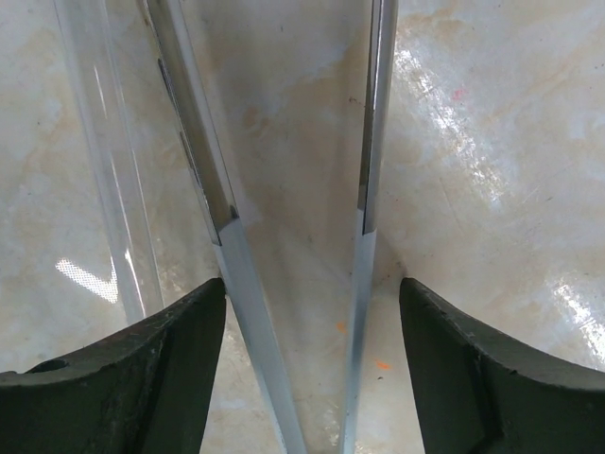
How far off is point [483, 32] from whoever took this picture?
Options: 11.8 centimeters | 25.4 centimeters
11.8 centimeters
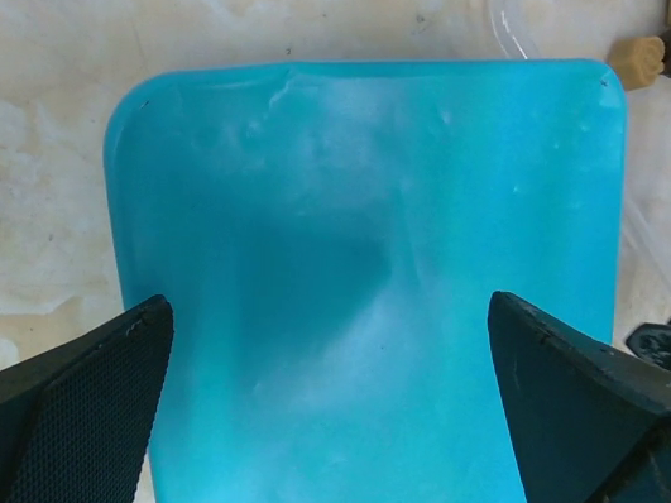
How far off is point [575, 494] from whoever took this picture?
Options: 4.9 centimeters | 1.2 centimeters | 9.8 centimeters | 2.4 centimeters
9.8 centimeters
